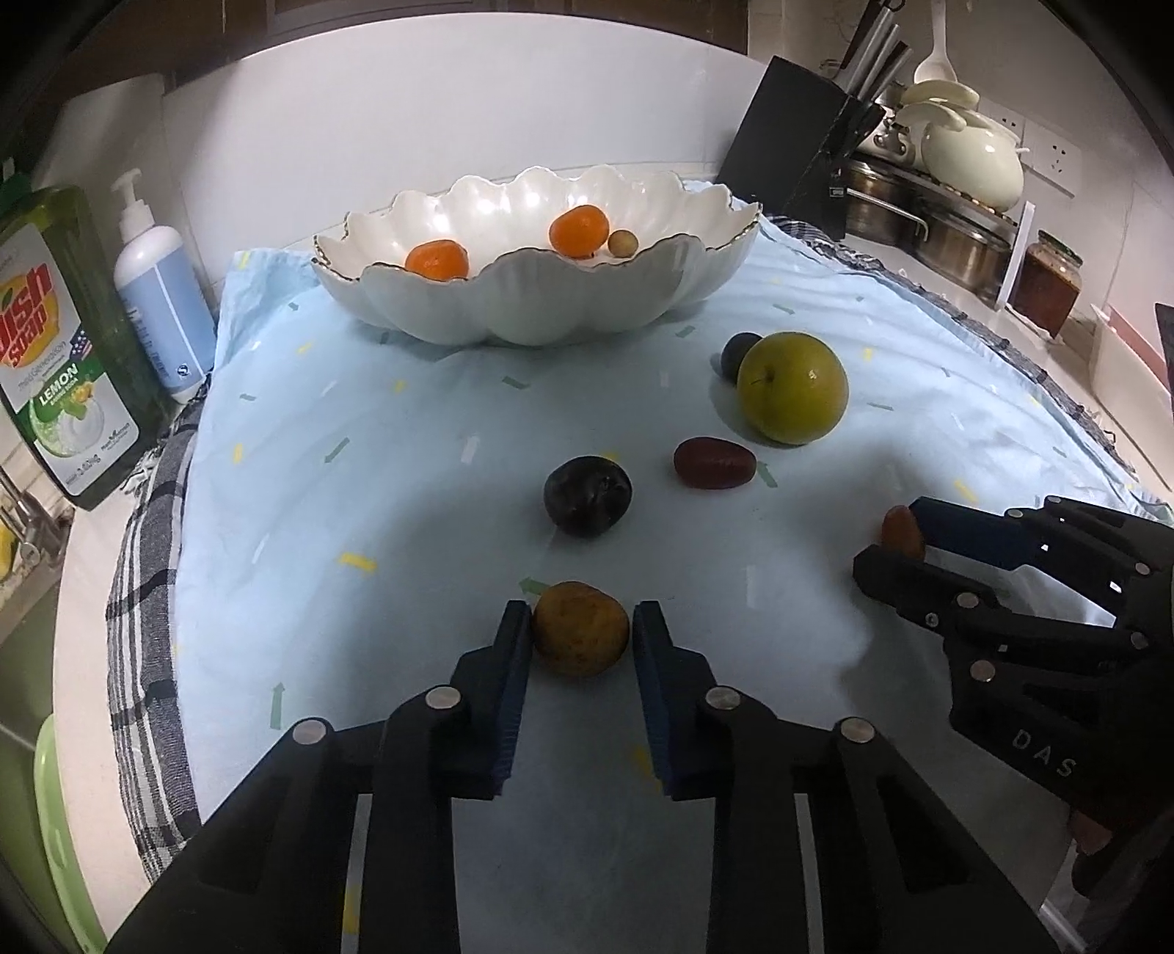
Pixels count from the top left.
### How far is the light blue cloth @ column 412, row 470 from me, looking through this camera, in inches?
Close to 6.7 in.

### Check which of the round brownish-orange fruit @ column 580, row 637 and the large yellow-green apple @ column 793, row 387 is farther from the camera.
The large yellow-green apple is further away.

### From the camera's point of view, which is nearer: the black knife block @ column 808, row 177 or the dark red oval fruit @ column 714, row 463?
Pretty sure it's the dark red oval fruit.

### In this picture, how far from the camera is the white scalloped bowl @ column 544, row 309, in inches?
The camera is 6.9 in from the white scalloped bowl @ column 544, row 309.

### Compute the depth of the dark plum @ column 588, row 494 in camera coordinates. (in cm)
It's about 14.0 cm away.

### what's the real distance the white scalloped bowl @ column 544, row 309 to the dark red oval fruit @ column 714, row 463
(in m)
~0.094 m

